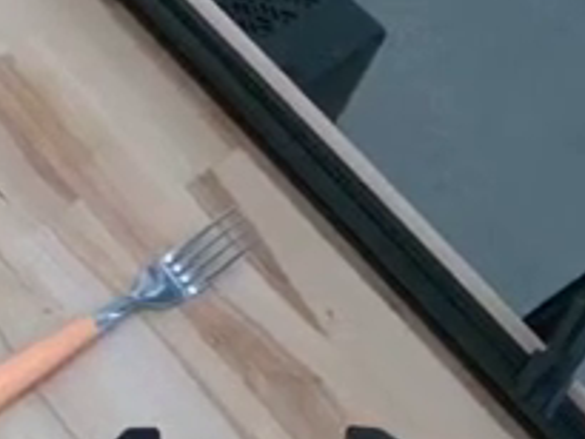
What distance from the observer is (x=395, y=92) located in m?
1.691

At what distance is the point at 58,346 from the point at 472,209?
126.7cm

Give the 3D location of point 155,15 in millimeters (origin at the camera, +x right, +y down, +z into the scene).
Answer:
(-77, -111, 512)

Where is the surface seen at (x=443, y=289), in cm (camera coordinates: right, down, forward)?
(7.4, 3.7, 48.2)

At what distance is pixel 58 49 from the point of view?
1.634 feet

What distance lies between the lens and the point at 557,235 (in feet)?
5.369

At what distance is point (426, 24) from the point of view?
5.877 feet

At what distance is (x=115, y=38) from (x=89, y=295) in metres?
0.155

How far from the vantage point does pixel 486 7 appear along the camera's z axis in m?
1.853

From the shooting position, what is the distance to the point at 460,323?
1.553ft

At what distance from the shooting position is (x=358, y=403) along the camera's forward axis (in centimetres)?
45.0

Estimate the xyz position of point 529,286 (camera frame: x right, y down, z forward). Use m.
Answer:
(0.378, 0.114, 1.570)

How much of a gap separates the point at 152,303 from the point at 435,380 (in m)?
0.146

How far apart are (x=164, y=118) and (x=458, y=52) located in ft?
4.438

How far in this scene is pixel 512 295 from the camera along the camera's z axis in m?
1.549

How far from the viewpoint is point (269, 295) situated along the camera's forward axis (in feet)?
1.522
